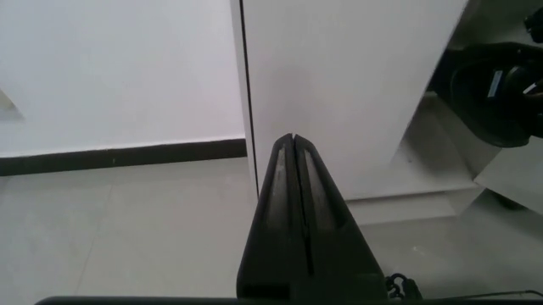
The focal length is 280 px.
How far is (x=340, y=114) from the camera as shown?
12.08 inches

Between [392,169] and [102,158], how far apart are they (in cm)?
57.5

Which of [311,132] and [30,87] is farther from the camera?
[30,87]

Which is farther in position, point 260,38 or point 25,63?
point 25,63

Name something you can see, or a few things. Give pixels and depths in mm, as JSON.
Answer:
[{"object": "grey floor", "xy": [127, 229], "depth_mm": 526}]

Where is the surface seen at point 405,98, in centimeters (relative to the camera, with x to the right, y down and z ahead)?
(14.9, -6.2, 30.0)

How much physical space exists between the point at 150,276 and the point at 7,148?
1.319 feet

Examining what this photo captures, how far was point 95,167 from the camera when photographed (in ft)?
1.926

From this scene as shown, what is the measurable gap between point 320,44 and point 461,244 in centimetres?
49.1

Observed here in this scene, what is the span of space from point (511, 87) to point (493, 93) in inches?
0.57

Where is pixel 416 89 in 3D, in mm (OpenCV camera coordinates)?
(157, -70, 293)

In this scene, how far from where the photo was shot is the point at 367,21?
0.234 metres

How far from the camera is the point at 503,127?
27.6cm

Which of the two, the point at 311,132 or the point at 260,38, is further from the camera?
the point at 311,132

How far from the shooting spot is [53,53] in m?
0.435

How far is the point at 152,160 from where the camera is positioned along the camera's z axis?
589mm

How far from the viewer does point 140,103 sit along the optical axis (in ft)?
1.671

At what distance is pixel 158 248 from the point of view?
50.3cm
